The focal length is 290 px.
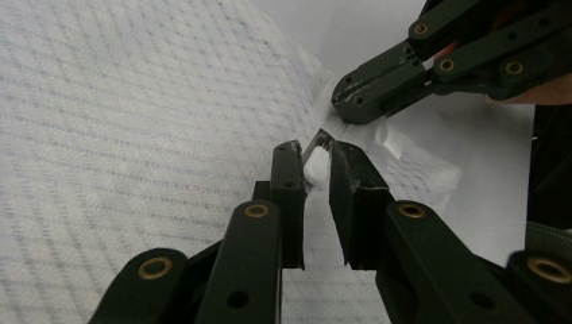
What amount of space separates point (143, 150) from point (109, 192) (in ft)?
0.060

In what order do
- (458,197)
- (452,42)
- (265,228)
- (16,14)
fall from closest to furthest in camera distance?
(265,228)
(16,14)
(452,42)
(458,197)

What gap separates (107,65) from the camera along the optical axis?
112 millimetres

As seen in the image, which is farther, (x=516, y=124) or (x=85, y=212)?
(x=516, y=124)

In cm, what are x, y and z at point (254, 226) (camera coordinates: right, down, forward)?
(-0.7, 1.4, 6.4)

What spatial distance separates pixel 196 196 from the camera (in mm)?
108

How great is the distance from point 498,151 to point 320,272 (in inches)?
6.11

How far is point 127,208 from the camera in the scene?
0.323 feet

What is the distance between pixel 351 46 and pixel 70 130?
0.467ft

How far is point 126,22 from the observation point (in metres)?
0.121

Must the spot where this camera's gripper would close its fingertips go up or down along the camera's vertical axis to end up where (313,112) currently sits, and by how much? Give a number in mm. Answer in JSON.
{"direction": "up", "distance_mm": 26}

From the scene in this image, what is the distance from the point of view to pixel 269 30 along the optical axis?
14.9 centimetres

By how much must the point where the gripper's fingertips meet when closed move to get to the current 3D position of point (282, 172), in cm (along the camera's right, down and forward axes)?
(-1.1, 0.1, -3.0)

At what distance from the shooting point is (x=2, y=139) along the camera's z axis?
0.092m

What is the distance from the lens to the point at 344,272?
120mm

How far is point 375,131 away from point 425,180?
3.8 cm

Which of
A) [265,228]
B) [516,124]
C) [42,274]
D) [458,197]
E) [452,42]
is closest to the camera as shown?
[265,228]

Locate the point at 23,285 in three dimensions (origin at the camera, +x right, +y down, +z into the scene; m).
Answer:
(-0.074, 0.035, 0.082)

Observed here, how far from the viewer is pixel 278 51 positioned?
147mm

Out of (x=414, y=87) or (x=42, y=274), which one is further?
(x=414, y=87)

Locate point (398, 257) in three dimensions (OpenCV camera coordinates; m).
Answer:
(0.024, 0.020, 0.062)

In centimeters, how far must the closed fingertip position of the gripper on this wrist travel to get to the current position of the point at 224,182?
3.4

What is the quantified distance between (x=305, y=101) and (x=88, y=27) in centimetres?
9.5

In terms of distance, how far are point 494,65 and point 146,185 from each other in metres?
0.139

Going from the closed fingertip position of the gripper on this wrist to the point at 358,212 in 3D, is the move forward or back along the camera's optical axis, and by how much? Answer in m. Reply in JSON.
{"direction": "back", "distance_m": 0.038}

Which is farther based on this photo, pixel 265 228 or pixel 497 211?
pixel 497 211

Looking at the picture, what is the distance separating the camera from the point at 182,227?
0.337ft
